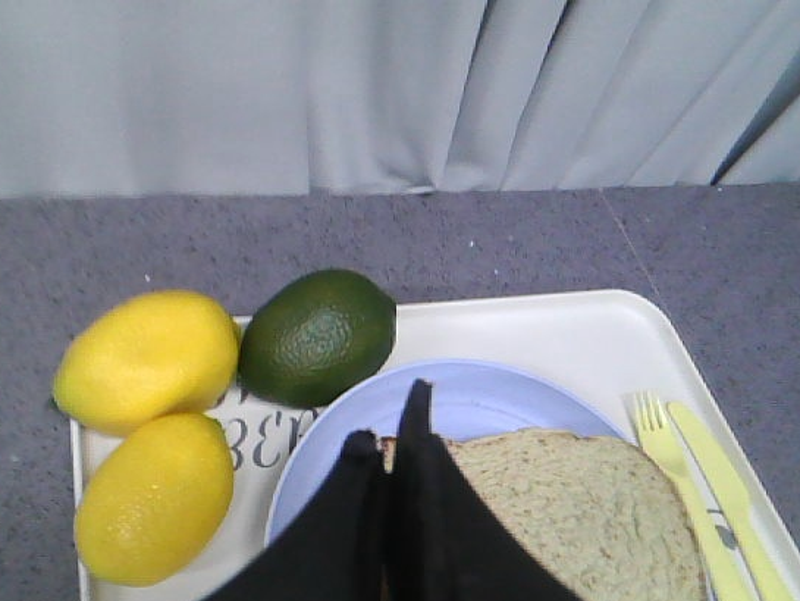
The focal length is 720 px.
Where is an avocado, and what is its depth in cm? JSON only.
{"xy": [317, 335], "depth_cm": 35.2}
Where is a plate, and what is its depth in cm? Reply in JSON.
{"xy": [504, 400], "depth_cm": 42.7}
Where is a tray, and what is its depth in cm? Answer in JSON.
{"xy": [593, 329], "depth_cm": 48.8}
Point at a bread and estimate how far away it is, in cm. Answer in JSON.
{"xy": [576, 522], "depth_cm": 32.7}
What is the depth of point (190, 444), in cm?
31.3
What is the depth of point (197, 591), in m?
0.328
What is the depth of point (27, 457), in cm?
34.0
